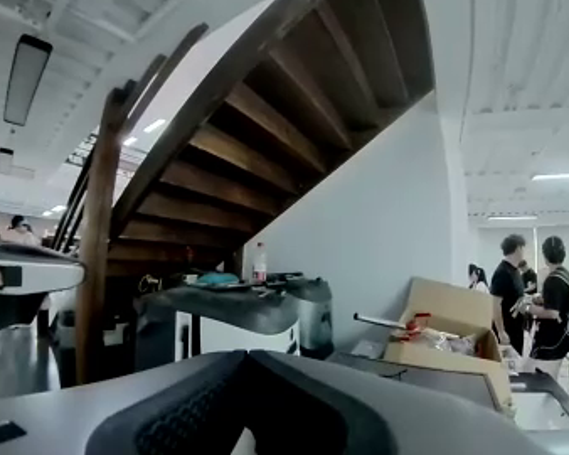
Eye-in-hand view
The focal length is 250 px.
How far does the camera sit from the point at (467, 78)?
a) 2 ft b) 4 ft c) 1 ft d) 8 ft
b)
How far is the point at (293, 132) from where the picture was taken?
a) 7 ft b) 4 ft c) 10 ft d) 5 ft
d)
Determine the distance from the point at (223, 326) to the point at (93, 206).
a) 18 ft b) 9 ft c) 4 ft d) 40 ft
c)
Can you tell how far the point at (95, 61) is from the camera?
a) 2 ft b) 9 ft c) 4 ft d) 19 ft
c)
